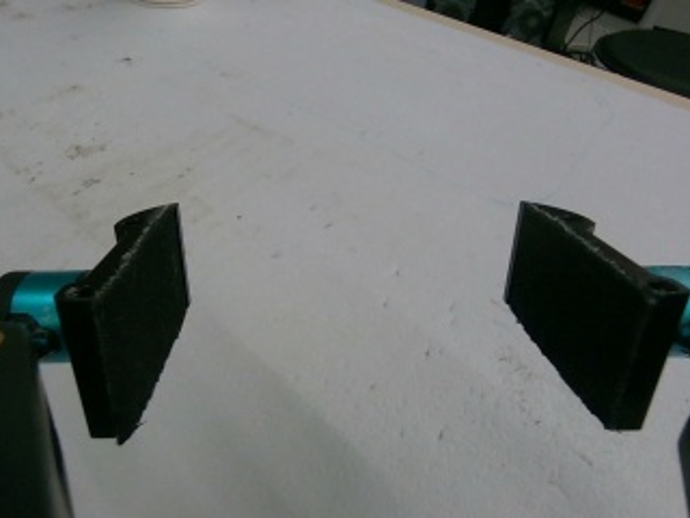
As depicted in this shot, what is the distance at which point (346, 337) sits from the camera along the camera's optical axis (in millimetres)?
189

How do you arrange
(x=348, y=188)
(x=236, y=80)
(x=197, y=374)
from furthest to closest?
(x=236, y=80), (x=348, y=188), (x=197, y=374)

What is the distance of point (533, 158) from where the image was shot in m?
0.290

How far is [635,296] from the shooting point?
7.8cm

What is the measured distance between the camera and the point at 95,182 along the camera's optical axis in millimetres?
237

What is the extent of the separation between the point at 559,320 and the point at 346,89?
0.880 feet

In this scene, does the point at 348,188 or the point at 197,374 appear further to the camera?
the point at 348,188

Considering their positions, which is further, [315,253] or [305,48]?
[305,48]

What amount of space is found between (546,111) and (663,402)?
21.6 centimetres

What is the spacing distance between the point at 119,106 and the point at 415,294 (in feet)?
0.727

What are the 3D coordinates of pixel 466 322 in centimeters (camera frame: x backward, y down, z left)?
(-20.1, 2.7, -5.1)

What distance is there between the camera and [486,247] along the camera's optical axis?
233 millimetres

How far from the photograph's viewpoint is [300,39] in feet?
1.243

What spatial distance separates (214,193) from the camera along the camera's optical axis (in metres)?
0.240

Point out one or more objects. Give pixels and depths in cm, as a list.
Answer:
- black stool (688, 65): 95.7 cm

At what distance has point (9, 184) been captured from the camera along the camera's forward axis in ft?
0.751

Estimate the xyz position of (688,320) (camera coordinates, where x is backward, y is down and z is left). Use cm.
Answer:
(-8.3, 1.0, -5.8)

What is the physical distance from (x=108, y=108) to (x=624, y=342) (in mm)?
303
